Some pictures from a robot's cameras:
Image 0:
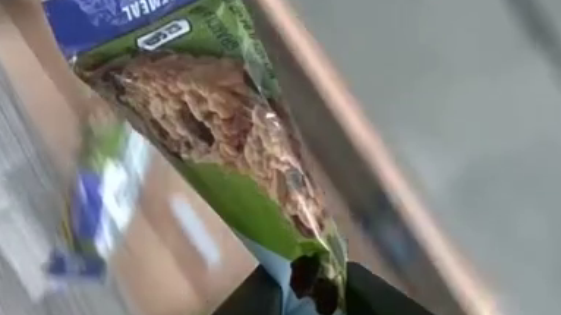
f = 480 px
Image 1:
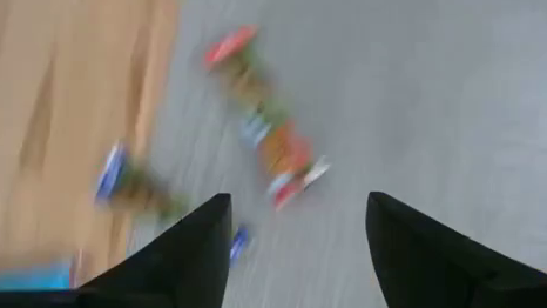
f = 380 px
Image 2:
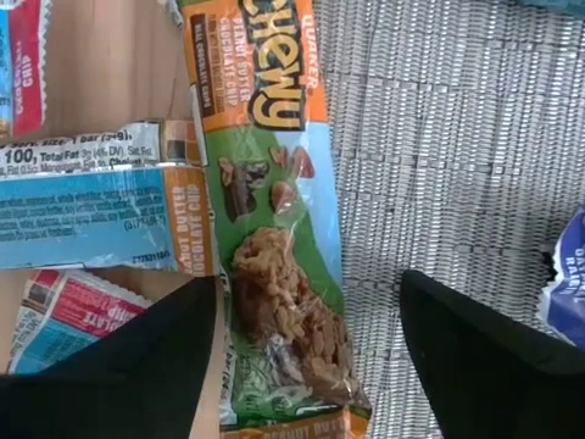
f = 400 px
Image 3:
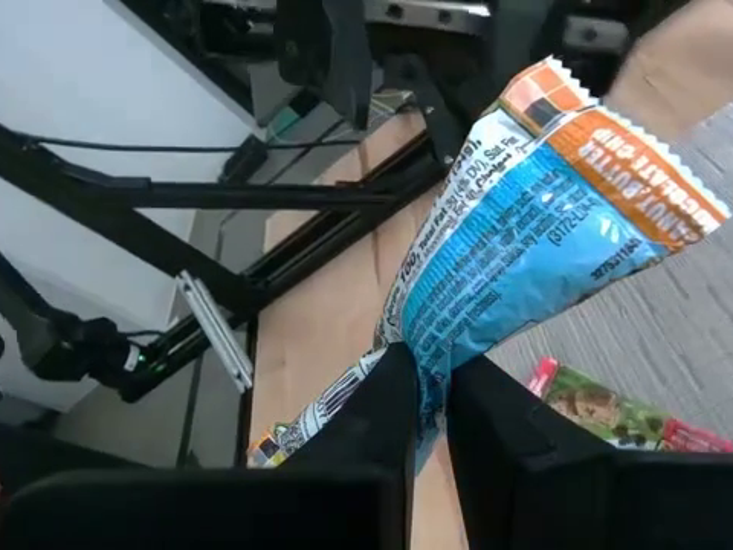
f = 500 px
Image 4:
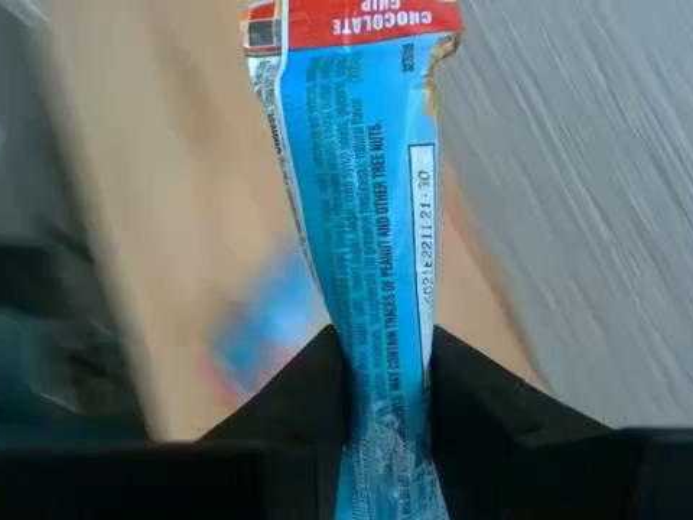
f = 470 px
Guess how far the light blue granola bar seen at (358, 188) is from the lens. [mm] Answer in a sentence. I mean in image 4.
The distance between the lens and the light blue granola bar seen at (358, 188) is 76 millimeters.
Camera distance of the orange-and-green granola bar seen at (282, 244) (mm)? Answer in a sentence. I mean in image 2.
Measured from the camera, the orange-and-green granola bar seen at (282, 244) is 88 millimeters away.
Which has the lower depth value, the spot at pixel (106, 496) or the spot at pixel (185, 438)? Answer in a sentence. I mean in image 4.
Of the spot at pixel (185, 438) and the spot at pixel (106, 496), the one nearer the lens is the spot at pixel (106, 496).
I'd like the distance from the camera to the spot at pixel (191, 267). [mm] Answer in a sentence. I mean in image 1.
From where the picture was taken, the spot at pixel (191, 267) is about 66 millimeters away.
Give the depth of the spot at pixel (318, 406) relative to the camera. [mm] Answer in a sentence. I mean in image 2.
The spot at pixel (318, 406) lies at roughly 89 millimeters from the camera.
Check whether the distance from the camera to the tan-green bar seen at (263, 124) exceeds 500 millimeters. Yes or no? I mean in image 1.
No.
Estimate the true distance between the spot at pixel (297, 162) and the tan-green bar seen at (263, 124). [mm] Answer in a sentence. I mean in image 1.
The tan-green bar seen at (263, 124) lies at a distance from the spot at pixel (297, 162) of about 39 millimeters.
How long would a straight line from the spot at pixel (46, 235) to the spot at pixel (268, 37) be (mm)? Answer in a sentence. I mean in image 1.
The distance separating the spot at pixel (46, 235) and the spot at pixel (268, 37) is roughly 255 millimeters.
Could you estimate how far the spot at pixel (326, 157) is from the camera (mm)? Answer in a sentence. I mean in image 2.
The camera is separated from the spot at pixel (326, 157) by 89 millimeters.
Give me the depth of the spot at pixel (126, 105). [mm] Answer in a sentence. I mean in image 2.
The spot at pixel (126, 105) has a depth from the camera of 101 millimeters.
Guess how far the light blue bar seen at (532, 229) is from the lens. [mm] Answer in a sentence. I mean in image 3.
The distance between the lens and the light blue bar seen at (532, 229) is 75 millimeters.
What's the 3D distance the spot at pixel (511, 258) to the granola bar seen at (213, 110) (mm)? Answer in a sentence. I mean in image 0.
The distance from the spot at pixel (511, 258) to the granola bar seen at (213, 110) is 269 millimeters.
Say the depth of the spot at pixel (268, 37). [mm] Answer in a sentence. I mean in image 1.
Relative to the camera, the spot at pixel (268, 37) sits at a depth of 292 millimeters.
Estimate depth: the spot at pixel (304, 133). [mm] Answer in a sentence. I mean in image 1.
The range from the camera to the spot at pixel (304, 133) is 276 millimeters.
